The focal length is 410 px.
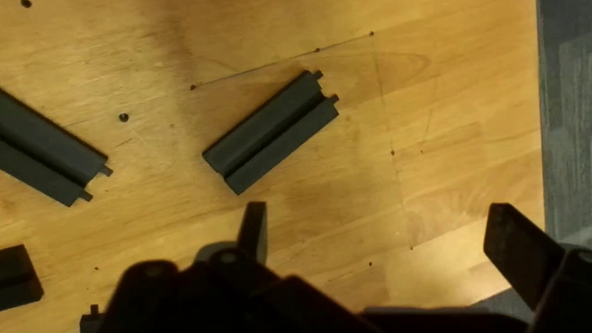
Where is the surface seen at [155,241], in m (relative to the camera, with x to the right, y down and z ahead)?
(-0.164, 0.088, 0.484)

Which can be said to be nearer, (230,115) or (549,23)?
(230,115)

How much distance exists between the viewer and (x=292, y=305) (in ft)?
0.291

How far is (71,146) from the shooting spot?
422 millimetres

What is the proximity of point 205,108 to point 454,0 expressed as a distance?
32.1cm

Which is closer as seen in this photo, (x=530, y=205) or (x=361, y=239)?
(x=361, y=239)

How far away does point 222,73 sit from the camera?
1.456ft

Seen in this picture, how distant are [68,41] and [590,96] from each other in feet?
7.169

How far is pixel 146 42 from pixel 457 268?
522 millimetres

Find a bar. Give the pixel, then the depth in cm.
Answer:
(19,135), 40.9 cm

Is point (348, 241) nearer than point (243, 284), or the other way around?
point (243, 284)

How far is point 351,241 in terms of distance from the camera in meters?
0.553

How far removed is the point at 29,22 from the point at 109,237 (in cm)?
23.3

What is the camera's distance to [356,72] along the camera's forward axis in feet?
1.583

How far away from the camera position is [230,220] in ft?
1.638

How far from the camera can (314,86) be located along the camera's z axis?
1.531ft

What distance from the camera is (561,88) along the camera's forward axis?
1.832 m

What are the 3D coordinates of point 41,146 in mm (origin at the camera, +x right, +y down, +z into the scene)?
(-256, -21, 417)
